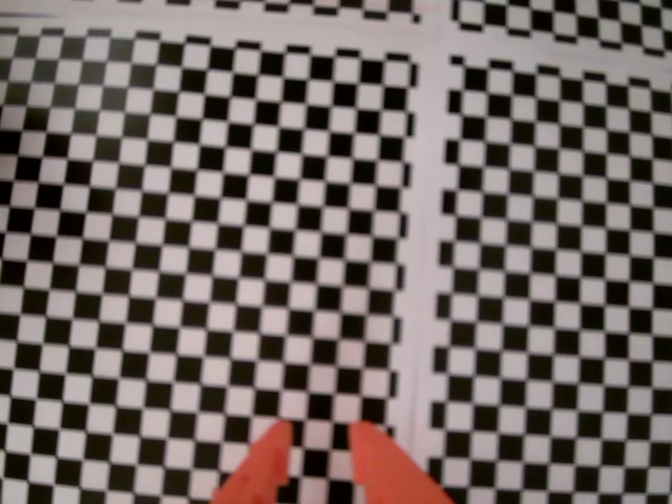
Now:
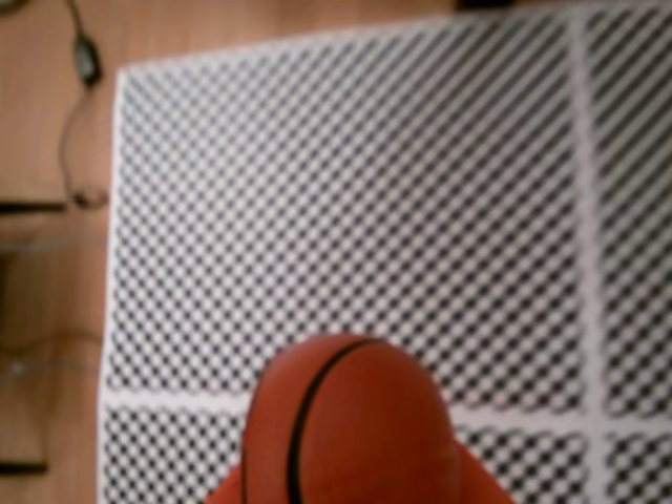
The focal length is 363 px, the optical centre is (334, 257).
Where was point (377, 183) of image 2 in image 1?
out of view
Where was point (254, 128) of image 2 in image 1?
out of view
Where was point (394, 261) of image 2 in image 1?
out of view
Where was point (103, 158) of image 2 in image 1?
out of view
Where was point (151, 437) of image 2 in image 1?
out of view
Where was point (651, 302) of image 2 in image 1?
out of view
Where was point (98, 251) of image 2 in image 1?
out of view
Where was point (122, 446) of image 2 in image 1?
out of view
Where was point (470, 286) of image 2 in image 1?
out of view
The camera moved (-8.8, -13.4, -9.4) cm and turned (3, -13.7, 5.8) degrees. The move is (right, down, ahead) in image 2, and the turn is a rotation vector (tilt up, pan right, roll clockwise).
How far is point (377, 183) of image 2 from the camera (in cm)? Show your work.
In image 1: out of view, so can't triangulate
Estimated depth ≈ 21.6 cm
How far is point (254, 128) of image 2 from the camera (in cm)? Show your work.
In image 1: out of view, so can't triangulate
Estimated depth ≈ 23.5 cm
